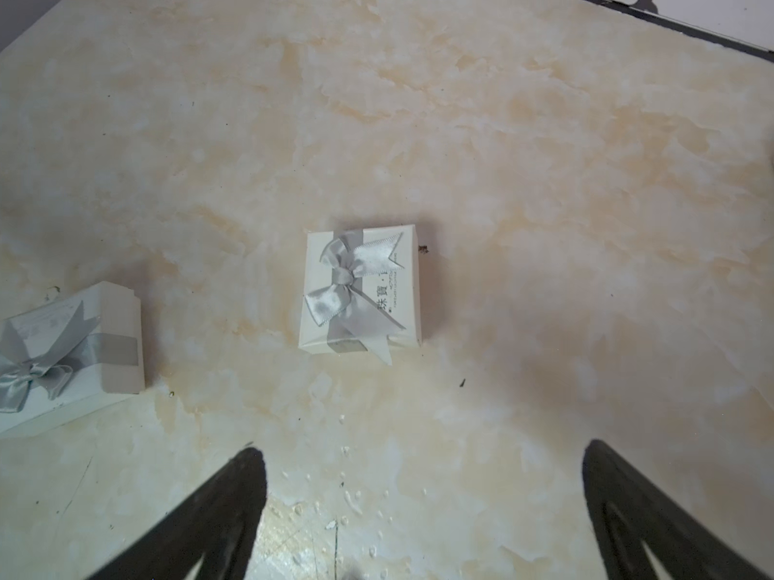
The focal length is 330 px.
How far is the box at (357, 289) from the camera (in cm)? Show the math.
Physical size ≈ 7.6 cm
Edge pixels: (355, 230), (360, 350)
Apparent size = sqrt((360 - 355)^2 + (350 - 230)^2) = 120 px
Depth = focal length * physical size / apparent size = 330 * 7.6 / 120 = 20.9 cm
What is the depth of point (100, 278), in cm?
26.8
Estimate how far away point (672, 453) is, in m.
0.20
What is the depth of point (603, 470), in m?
0.09
